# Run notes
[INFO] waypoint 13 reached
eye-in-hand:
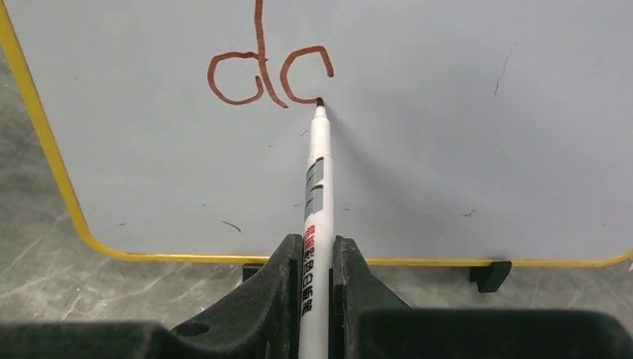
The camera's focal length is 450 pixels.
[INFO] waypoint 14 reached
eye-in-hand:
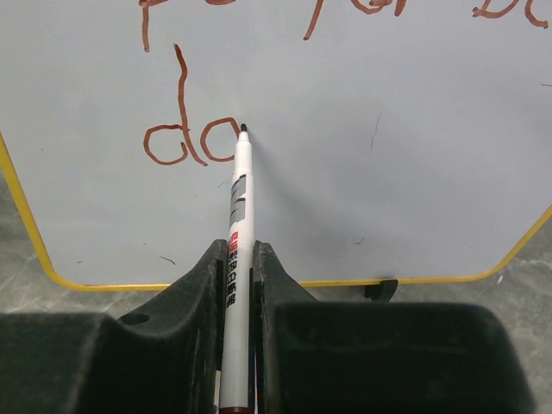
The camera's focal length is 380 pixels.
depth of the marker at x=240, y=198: 151mm
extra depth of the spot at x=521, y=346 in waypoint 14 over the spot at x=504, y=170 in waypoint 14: 126mm
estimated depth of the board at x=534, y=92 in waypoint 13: 193mm
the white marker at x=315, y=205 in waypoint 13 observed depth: 146mm
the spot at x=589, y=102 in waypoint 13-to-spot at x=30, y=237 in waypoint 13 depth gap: 76mm
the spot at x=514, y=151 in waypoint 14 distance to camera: 227mm
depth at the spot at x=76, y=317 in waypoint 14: 34mm
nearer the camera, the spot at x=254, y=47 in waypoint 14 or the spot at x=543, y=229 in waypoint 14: the spot at x=254, y=47 in waypoint 14
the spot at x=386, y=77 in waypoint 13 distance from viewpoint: 185mm
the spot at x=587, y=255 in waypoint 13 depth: 286mm
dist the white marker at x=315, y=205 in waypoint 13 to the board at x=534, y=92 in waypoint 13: 117mm
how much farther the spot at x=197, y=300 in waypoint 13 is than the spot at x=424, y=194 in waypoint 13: 48mm
